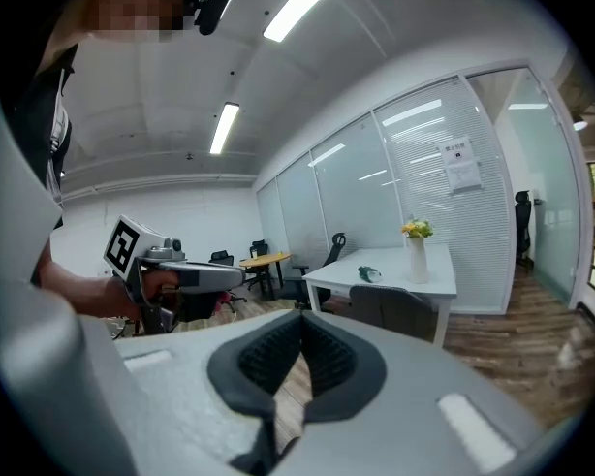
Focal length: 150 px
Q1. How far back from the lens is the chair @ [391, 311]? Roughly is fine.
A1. I'd estimate 22 in.

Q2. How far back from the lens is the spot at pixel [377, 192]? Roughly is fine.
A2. I'd estimate 60 in.

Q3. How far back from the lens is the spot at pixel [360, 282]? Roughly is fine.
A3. I'd estimate 32 in.

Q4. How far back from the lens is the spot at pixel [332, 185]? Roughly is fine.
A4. I'd estimate 79 in.

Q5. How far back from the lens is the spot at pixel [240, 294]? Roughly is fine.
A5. I'd estimate 114 in.

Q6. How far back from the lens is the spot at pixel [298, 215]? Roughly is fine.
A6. I'd estimate 105 in.

